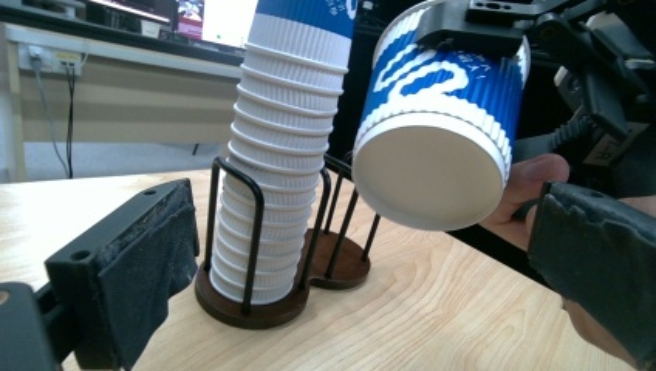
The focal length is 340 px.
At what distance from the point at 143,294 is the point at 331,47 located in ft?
0.65

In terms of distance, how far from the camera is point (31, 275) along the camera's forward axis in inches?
10.70

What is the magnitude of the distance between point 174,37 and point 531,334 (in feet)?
6.54

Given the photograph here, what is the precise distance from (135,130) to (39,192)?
1214 mm

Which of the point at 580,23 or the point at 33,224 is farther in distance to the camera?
the point at 33,224

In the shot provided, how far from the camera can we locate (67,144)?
1.29m

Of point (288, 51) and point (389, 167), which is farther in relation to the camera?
point (288, 51)

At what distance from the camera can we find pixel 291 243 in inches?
11.03

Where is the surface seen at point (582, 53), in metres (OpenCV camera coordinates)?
(0.096, -0.050, 0.125)

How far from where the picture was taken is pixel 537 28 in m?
0.12

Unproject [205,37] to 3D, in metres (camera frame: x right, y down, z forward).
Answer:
(-0.690, -0.830, 1.872)

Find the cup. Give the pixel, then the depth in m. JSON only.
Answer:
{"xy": [437, 132], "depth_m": 0.109}

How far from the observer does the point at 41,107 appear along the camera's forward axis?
119.7 centimetres

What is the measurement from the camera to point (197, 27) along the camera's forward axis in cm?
182.8

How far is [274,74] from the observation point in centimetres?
22.4

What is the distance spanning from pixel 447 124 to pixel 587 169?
0.10 meters

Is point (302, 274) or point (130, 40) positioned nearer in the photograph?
point (302, 274)

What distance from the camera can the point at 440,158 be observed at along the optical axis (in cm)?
11.5
